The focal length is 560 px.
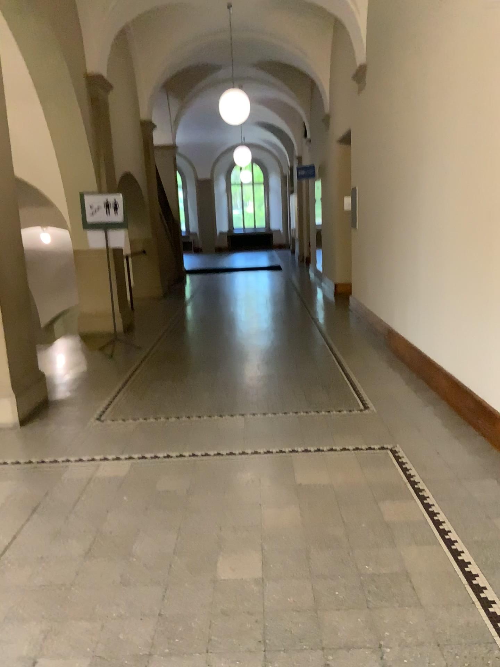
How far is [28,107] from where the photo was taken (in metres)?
4.54

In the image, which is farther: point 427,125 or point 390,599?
point 427,125

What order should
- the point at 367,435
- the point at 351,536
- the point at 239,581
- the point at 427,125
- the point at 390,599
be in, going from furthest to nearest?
the point at 427,125 > the point at 367,435 > the point at 351,536 > the point at 239,581 > the point at 390,599

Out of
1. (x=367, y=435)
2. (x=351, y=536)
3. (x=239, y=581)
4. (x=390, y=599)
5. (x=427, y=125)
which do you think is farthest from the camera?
(x=427, y=125)

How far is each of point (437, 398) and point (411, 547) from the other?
6.79ft

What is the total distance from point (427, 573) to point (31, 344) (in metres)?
3.44

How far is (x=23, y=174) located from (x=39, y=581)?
3330 mm

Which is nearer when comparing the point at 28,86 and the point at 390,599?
the point at 390,599

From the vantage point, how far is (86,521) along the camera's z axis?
280cm

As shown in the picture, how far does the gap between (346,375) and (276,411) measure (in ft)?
3.10

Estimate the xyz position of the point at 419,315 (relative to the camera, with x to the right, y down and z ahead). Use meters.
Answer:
(1.43, -0.09, 4.67)

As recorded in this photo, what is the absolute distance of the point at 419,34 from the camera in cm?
463

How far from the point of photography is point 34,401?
4410 millimetres

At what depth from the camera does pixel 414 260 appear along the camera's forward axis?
15.4 feet

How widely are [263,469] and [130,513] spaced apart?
0.83 m

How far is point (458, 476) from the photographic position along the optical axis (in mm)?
3055

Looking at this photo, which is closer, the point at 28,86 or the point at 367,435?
the point at 367,435

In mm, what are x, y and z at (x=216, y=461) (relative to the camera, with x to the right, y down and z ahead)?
(-203, 835, 3439)

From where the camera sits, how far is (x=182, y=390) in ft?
15.7

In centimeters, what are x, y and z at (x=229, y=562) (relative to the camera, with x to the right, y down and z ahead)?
(-9, 102, 241)

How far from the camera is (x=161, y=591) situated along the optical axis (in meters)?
2.25

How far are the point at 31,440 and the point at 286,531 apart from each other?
7.07 feet

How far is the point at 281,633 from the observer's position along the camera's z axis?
2.00 meters
